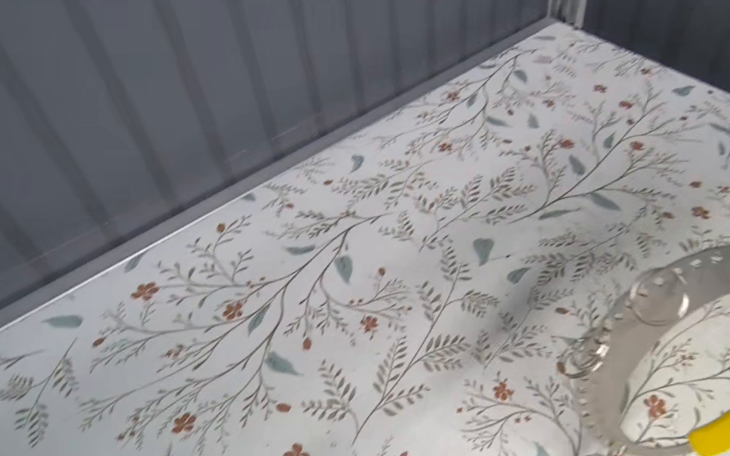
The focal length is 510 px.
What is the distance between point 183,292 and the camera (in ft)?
1.435

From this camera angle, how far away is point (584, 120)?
21.51 inches

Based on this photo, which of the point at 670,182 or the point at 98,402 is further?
the point at 670,182

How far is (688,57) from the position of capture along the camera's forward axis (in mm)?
648

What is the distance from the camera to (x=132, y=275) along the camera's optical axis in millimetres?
458

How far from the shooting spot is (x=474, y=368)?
348 mm

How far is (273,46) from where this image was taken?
529mm

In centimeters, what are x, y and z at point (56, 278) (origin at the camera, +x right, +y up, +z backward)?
(-25.6, -4.6, -49.6)

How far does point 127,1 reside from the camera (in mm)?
445

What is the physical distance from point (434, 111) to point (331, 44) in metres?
0.122

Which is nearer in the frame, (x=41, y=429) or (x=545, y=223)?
(x=41, y=429)

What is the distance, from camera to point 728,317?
0.345m

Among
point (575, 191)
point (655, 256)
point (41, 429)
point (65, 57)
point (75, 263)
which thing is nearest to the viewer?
point (41, 429)

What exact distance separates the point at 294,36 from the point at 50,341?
32.0cm

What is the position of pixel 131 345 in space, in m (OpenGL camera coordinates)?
(-0.166, -0.084, -0.407)

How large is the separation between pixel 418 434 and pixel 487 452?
4.7 cm

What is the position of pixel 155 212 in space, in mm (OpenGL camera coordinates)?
(-186, 8, -528)

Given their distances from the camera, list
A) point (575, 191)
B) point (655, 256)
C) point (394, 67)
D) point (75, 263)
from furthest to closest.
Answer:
point (394, 67)
point (75, 263)
point (575, 191)
point (655, 256)

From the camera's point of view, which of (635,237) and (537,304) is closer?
(537,304)

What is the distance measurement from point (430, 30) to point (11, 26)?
39.6 centimetres

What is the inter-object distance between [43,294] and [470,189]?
14.52 inches

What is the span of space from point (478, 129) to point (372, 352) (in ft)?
0.932

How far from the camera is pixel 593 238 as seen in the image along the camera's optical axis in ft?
1.386
